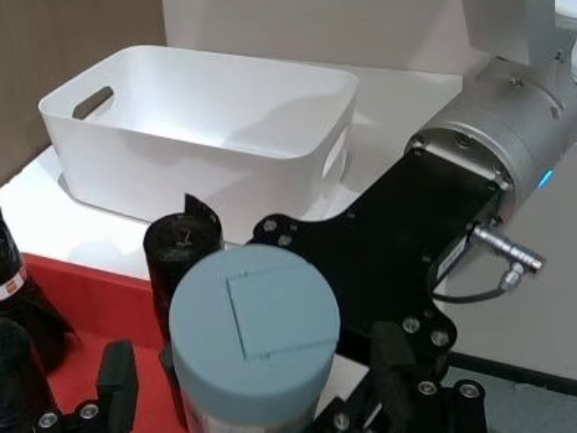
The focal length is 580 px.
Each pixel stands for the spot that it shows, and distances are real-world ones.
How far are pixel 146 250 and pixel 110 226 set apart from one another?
302 mm

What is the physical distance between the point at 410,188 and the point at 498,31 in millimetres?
74

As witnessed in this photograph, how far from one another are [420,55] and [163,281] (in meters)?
0.70

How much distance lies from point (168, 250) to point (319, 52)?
69.3 cm

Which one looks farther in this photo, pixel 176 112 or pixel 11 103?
pixel 176 112

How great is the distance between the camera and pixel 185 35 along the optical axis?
38.10 inches

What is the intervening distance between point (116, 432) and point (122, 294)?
0.29 meters

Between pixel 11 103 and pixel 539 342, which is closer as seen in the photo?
pixel 11 103

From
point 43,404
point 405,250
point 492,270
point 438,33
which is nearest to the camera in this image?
point 405,250

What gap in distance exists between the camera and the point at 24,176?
2.179ft

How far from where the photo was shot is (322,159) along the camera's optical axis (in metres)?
0.53

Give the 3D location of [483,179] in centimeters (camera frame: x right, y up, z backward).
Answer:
(8.3, 1.6, -25.6)

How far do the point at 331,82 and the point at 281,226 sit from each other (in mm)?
445

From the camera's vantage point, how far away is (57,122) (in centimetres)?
54.9

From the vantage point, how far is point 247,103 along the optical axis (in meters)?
0.70

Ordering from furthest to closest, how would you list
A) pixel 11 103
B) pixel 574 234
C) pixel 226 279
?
pixel 574 234, pixel 11 103, pixel 226 279

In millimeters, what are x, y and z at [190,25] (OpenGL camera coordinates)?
(-168, 326, -954)

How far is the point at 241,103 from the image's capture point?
703 mm

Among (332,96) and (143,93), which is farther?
(143,93)

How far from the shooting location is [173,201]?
57.3 centimetres

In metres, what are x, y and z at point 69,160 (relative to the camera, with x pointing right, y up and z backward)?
(-0.228, 0.058, -0.582)

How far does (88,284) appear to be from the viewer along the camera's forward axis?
439 millimetres

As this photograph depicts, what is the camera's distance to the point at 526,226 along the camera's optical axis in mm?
1061
